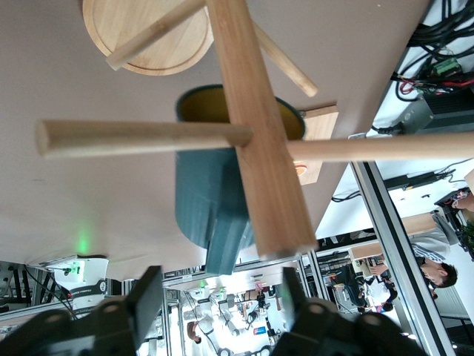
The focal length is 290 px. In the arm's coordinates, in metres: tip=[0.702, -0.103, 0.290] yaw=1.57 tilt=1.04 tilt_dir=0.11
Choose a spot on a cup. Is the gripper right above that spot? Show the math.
Cup: pixel (211, 196)
Where the gripper would land: (216, 260)
Offset right in the picture: about 0.005 m
Offset up in the picture: about 0.035 m
Picture right, in the arm's axes = (cos(yaw), sin(yaw)) = (cos(1.57), sin(1.57)) = (0.001, 1.000)
Picture up, in the arm's axes = (-sin(yaw), cos(yaw)) = (-1.000, 0.001)
Move = offset right * picture right + offset up * picture up = 0.005 * (0.001, 1.000) + 0.035 * (-1.000, 0.001) = (-0.035, 0.005) m
New position = tip + move = (0.702, -0.103) + (-0.035, 0.005) = (0.667, -0.098) m
Distance to move = sqrt((-0.035)^2 + 0.005^2) = 0.035 m
Lined up (within 0.02 m)? 0.035 >= 0.02, so no
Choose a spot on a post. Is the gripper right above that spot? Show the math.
Post: pixel (252, 141)
Where the gripper would land: (216, 260)
Offset right in the picture: about 0.028 m
Offset up in the picture: about 0.069 m
Picture right, in the arm's axes = (cos(yaw), sin(yaw)) = (cos(1.57), sin(1.57)) = (0.001, 1.000)
Picture up, in the arm's axes = (-sin(yaw), cos(yaw)) = (-1.000, 0.001)
Move = offset right * picture right + offset up * picture up = 0.028 * (0.001, 1.000) + 0.069 * (-1.000, 0.001) = (-0.069, 0.028) m
New position = tip + move = (0.702, -0.103) + (-0.069, 0.028) = (0.633, -0.075) m
Distance to move = sqrt((-0.069)^2 + 0.028^2) = 0.074 m
Lined up (within 0.02 m)? 0.074 >= 0.02, so no
